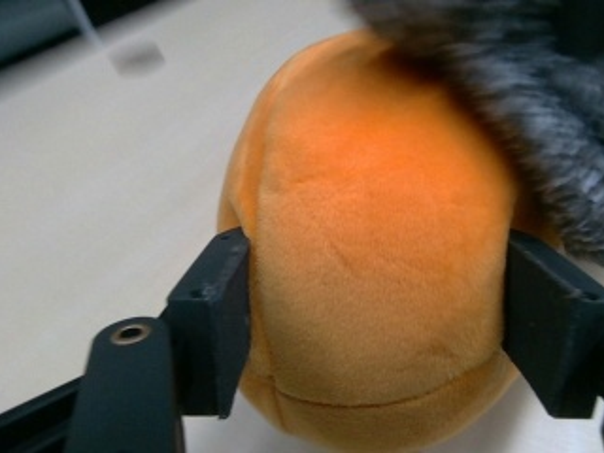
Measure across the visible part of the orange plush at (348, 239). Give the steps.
Real size: about 6.7 cm
Opposite edges: (220, 207), (500, 278)
Apparent size = sqrt((500 - 220)^2 + (278 - 207)^2) = 289 px
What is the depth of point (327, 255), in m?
0.081
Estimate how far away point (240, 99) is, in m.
0.342
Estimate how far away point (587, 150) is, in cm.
9.5
